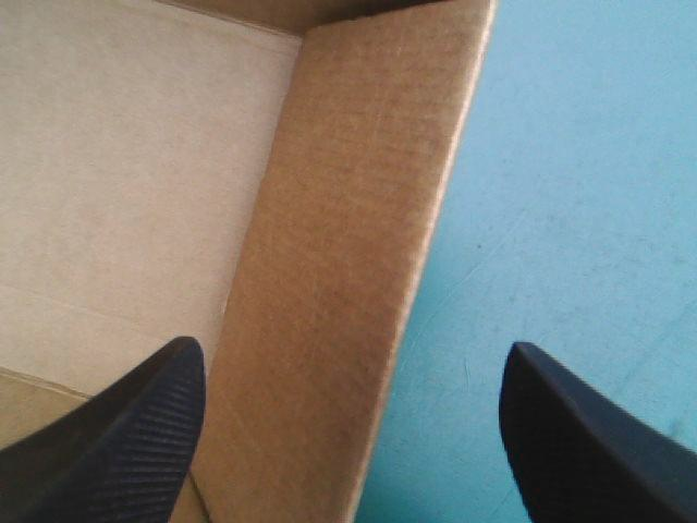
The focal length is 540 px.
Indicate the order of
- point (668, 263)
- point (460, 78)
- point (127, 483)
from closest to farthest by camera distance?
point (127, 483)
point (460, 78)
point (668, 263)

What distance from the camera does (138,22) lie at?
24.3cm

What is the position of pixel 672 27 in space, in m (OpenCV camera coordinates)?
(0.143, -0.091, 0.238)

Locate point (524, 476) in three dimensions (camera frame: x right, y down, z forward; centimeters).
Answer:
(3.5, 4.8, 10.8)

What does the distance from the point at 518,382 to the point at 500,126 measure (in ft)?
0.51

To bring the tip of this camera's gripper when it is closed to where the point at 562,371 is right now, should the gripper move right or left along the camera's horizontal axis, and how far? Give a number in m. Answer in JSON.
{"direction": "right", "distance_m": 0.040}

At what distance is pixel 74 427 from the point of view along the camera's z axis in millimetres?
81

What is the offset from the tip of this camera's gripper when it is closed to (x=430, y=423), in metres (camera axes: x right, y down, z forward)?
(0.036, 0.052, 0.120)

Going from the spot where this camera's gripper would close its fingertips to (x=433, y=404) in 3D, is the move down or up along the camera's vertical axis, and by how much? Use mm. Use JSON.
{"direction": "down", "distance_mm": 43}

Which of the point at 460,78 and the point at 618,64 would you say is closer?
the point at 460,78

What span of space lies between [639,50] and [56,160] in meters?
0.26

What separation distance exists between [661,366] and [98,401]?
23.5 cm

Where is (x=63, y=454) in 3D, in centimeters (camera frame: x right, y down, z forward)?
(-3.8, 3.0, 7.3)

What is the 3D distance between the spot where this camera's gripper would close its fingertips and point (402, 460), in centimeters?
14.1

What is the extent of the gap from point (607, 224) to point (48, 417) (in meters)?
0.25

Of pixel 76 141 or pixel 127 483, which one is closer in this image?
pixel 127 483

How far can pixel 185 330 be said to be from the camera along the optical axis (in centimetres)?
24.4

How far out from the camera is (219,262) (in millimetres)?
243

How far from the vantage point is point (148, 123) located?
0.24 m

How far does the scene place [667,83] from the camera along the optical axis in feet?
0.78

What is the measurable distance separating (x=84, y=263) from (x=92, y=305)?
0.02m

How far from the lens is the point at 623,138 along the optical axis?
0.782ft

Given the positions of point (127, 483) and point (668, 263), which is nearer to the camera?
point (127, 483)

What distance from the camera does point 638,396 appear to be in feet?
0.78

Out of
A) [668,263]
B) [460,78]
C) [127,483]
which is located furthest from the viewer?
[668,263]

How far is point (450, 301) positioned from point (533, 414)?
139 mm

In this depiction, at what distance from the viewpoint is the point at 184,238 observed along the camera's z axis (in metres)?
0.24
